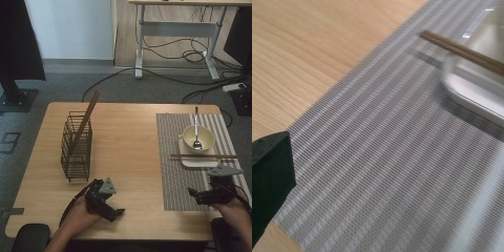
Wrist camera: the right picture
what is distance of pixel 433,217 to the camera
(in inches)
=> 6.1 inches, roughly.
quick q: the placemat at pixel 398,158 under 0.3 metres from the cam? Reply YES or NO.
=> YES
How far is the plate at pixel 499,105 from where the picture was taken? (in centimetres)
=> The plate at pixel 499,105 sits about 20.0 centimetres away.
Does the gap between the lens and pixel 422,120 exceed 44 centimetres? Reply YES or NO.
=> NO
